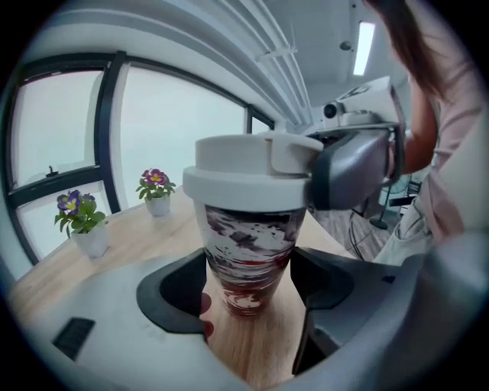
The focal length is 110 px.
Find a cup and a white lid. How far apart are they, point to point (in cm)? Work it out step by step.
Cup: at (248, 246), depth ~ 6.8 cm
White lid: at (247, 172), depth ~ 5.6 cm
Gap in the image plane ~ 4.3 cm
Depth gap = 6.8 - 5.6 = 1.2 cm
Distance = sqrt(gap in the image plane**2 + depth gap**2) = sqrt(4.3**2 + 1.2**2) = 4.5 cm
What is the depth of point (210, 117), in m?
1.12
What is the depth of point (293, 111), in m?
2.00
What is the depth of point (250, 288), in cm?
8.3
